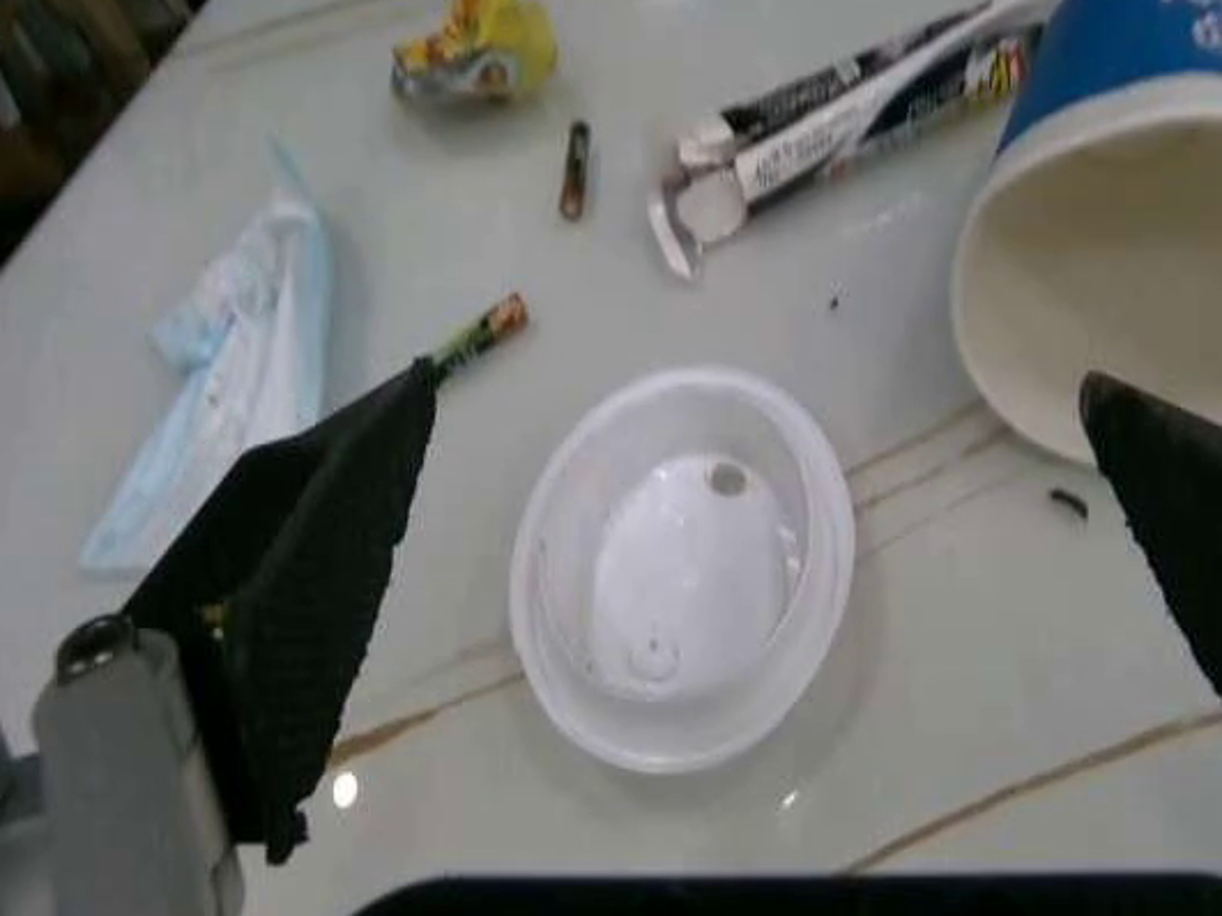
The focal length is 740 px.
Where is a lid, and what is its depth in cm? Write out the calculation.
Position in the image: (680, 565)
Edge pixels: (532, 495), (830, 644)
Apparent size = sqrt((830 - 532)^2 + (644 - 495)^2) = 333 px
Physical size ≈ 9.1 cm
Depth = focal length * physical size / apparent size = 740 * 9.1 / 333 = 20.2 cm
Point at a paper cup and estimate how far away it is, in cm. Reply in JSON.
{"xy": [1165, 242], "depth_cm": 18.7}
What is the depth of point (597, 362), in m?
0.266
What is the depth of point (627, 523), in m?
0.225
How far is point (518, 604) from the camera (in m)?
0.202
